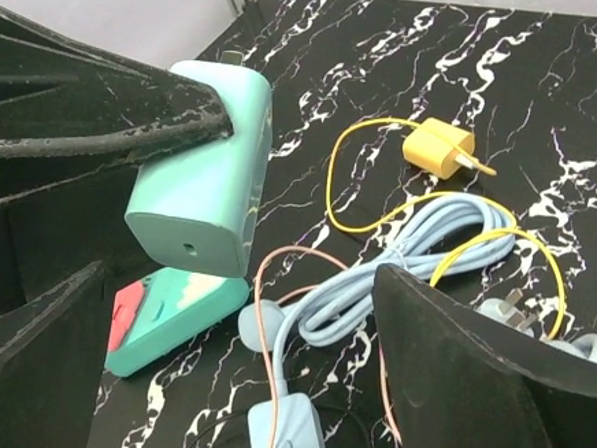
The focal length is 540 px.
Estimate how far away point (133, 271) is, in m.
0.154
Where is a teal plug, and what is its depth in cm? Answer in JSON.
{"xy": [193, 204], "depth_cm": 11.4}
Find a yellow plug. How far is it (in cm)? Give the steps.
Position in the image: (440, 147)
Endpoints: (411, 133), (474, 165)
Apparent size = √((474 - 411)² + (165 - 133)²) = 71 px
Real size ≈ 5.9 cm
Depth = focal length · real size / apparent size = 540 · 5.9 / 71 = 44.9 cm
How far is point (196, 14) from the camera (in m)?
0.796
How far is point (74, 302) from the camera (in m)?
0.117
